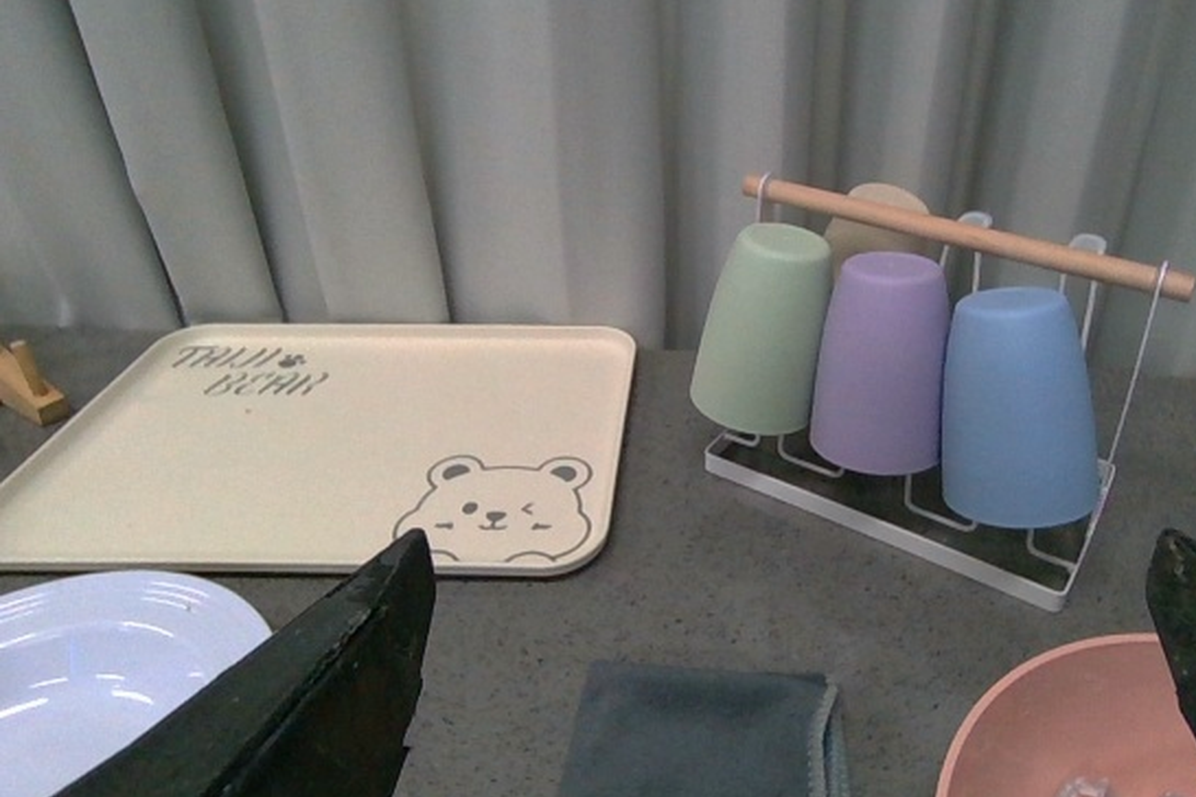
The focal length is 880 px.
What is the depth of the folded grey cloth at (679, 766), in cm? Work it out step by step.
True span ~ 12.2 cm
Opposite edges: (564, 766), (846, 766)
Apparent span = 846 - 564 = 282 px
Depth = focal length * true span / apparent span = 880 * 12.2 / 282 = 38.1 cm
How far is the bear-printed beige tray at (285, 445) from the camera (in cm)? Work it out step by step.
True span ~ 39.3 cm
Opposite edges: (40, 447), (623, 452)
Apparent span = sqrt((623 - 40)**2 + (452 - 447)**2) = 583 px
Depth = focal length * true span / apparent span = 880 * 39.3 / 583 = 59.3 cm
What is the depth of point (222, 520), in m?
0.527
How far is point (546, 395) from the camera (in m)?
0.638
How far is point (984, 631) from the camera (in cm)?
45.1
